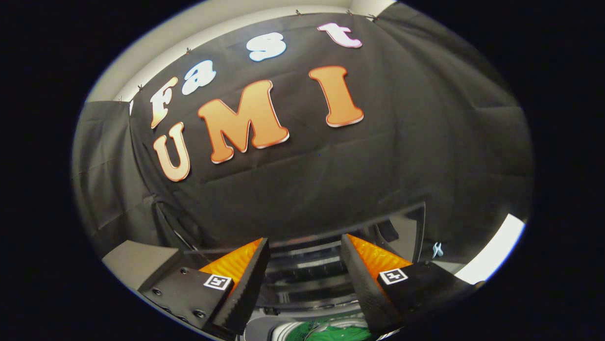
Prompt: Check whether the camera can see a black cloth wall.
Response: Yes.

